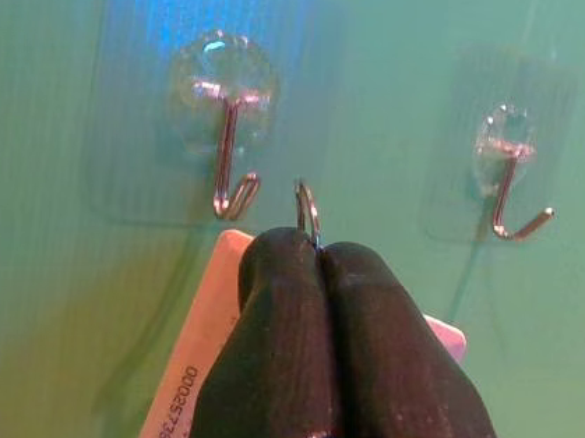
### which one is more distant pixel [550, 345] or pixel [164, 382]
I'd go with pixel [550, 345].

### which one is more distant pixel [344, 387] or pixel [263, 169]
I'd go with pixel [263, 169].

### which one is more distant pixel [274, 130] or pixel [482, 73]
I'd go with pixel [482, 73].

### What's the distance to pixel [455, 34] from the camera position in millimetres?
I'd estimate 160 mm.

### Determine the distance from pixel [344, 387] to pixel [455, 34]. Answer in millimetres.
Somewhere around 123 mm.

